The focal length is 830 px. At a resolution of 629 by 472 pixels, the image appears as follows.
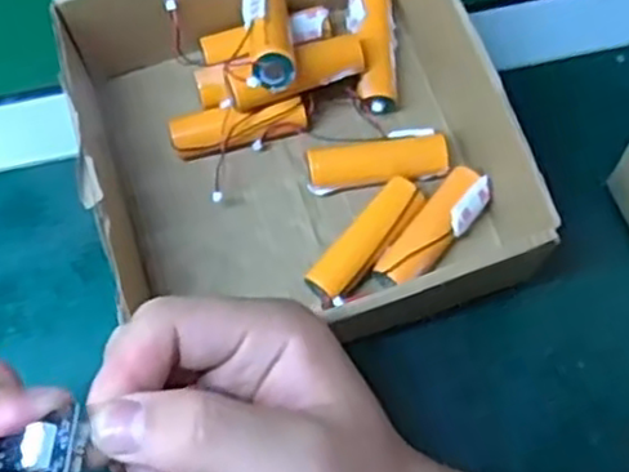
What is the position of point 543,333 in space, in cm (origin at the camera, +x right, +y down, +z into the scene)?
(11.1, 4.7, 40.6)

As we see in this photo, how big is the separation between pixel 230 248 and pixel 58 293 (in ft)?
0.29

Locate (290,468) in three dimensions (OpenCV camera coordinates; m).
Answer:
(-0.007, 0.066, 0.237)

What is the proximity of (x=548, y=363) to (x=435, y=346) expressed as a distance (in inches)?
2.15

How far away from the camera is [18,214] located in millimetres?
431

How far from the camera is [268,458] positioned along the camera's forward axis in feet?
0.77

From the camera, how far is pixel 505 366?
40.4 cm

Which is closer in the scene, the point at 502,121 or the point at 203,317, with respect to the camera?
the point at 203,317

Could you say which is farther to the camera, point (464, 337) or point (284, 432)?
point (464, 337)

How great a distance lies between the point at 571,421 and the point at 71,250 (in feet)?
0.86

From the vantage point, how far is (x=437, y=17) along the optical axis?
420 mm

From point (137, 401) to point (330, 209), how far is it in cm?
21.0

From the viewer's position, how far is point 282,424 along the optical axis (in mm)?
241

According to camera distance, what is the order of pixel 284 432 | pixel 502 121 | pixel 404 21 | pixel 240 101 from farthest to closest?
1. pixel 404 21
2. pixel 240 101
3. pixel 502 121
4. pixel 284 432

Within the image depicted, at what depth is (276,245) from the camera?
42.7 cm

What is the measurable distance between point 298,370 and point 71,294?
0.649 feet

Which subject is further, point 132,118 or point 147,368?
point 132,118

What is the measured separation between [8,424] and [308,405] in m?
0.09

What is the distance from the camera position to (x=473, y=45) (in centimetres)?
39.2

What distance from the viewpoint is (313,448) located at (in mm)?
241

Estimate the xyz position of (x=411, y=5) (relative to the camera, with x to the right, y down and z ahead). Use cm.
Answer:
(5.3, -12.6, 45.2)

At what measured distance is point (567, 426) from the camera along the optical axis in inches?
15.61

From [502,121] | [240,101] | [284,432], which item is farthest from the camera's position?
[240,101]
